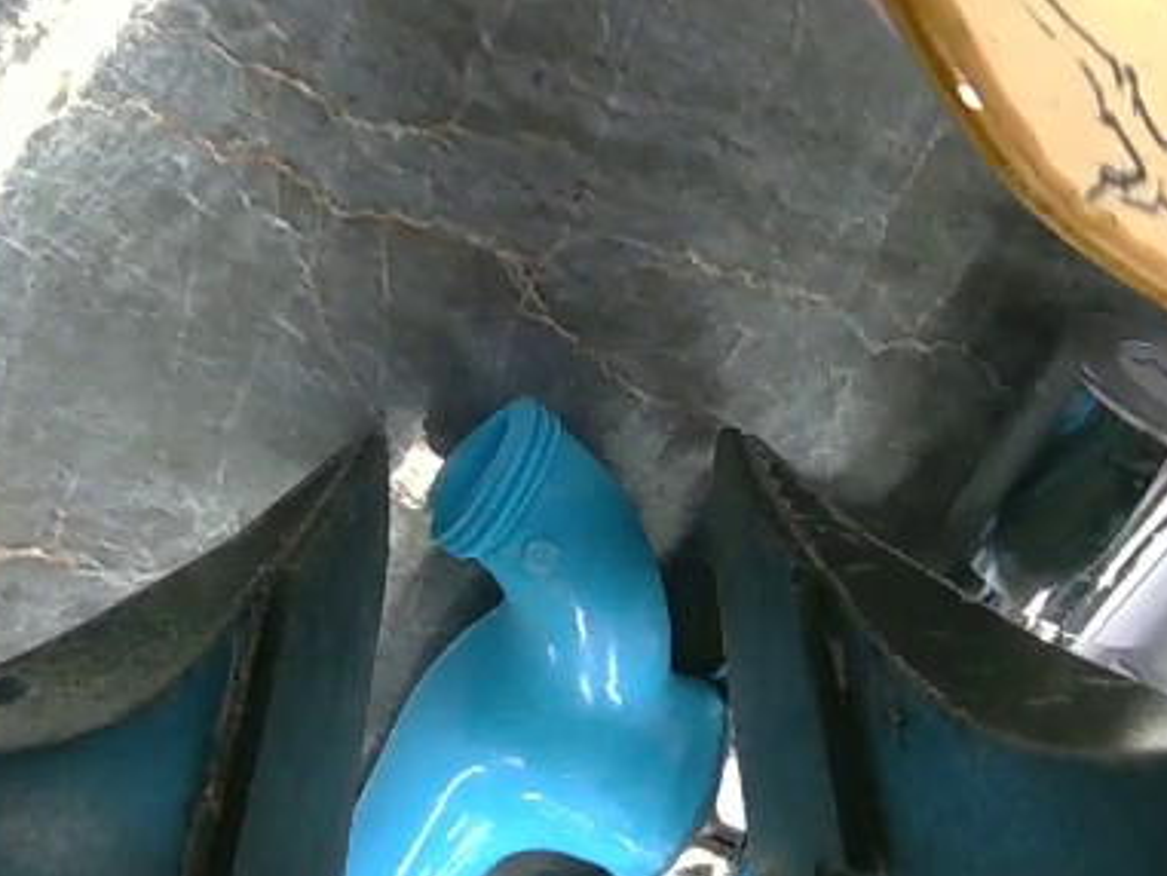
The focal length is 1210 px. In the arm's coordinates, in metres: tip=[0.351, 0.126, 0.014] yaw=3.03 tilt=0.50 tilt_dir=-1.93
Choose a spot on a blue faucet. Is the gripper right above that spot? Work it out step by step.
Blue faucet: at (555, 733)
Spot straight below the gripper: (549, 466)
Error right in the image ~ -0.002 m
Error up in the image ~ -0.027 m
Image right, in the arm's axes = (cos(yaw), sin(yaw)) = (cos(3.03), sin(3.03)) = (-0.994, 0.111)
Image up, in the arm's axes = (-sin(yaw), cos(yaw)) = (-0.111, -0.994)
Move = error right * image right + error up * image up = -0.002 * (-0.994, 0.111) + (-0.027) * (-0.111, -0.994) = (0.005, 0.027) m
New position = tip + move = (0.351, 0.126) + (0.005, 0.027) = (0.356, 0.153) m
Distance to move = sqrt(0.005**2 + 0.027**2) = 0.027 m
Lined up (within 0.02 m)? 0.027 >= 0.02, so no
